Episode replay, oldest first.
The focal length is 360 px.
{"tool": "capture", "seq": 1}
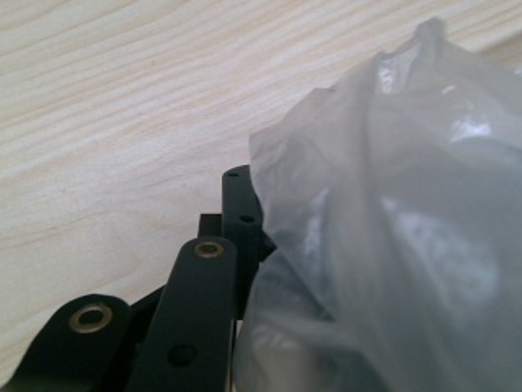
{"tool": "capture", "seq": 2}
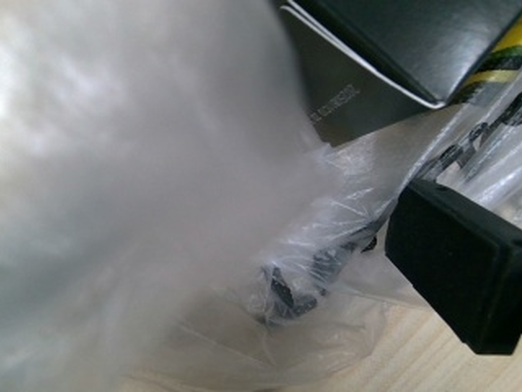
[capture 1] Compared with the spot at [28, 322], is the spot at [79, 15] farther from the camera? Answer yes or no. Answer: yes
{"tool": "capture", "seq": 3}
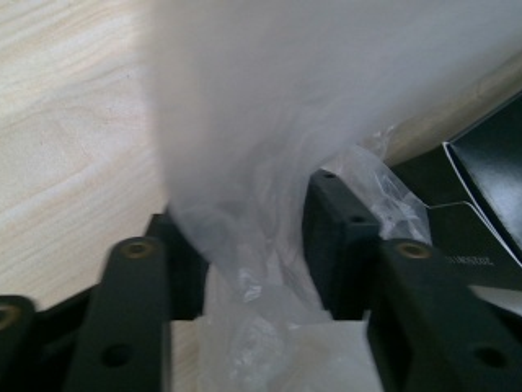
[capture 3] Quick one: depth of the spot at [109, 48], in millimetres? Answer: 142mm
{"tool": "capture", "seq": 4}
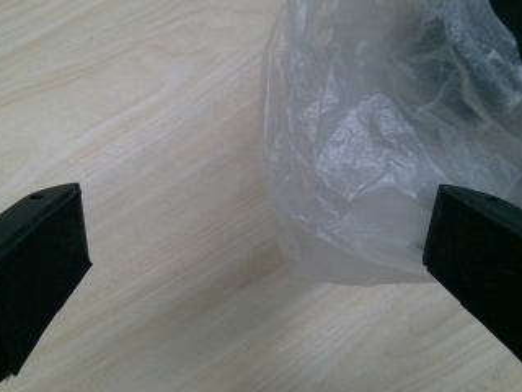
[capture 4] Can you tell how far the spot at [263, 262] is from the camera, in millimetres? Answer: 162mm
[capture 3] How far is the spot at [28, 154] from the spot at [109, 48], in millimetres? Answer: 54mm
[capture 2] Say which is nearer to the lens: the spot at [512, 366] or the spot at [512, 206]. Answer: the spot at [512, 206]
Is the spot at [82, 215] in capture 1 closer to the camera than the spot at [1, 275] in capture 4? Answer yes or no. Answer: no
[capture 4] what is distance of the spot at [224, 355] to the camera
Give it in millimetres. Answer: 154mm
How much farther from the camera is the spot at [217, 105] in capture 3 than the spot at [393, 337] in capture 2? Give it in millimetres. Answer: 29mm
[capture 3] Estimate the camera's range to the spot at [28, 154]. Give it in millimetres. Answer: 131mm
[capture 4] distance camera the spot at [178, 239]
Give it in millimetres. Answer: 161mm
